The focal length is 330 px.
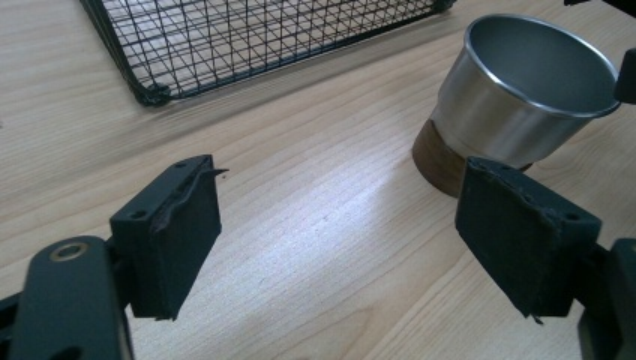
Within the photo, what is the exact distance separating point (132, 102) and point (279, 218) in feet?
0.430

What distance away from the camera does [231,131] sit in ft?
0.712

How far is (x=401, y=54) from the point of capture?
11.41 inches

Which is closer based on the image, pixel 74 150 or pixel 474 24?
pixel 474 24

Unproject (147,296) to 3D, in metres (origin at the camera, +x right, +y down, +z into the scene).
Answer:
(-0.038, 0.026, 0.072)

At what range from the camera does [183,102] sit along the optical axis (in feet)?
0.737

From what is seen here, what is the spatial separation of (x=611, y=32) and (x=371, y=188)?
1.240ft

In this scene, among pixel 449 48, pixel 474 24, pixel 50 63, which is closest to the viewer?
pixel 474 24

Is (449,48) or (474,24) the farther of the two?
(449,48)

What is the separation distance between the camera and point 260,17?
292 mm

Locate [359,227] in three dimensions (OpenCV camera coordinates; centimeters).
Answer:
(2.4, 2.7, 19.0)

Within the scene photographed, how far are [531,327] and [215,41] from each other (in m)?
0.289

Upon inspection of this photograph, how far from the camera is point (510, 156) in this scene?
0.170 m

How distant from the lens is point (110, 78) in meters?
0.228

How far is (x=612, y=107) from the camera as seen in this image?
5.76 inches

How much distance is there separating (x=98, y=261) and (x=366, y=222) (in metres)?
0.148

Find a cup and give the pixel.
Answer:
[518, 90]

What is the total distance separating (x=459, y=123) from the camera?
0.175 m
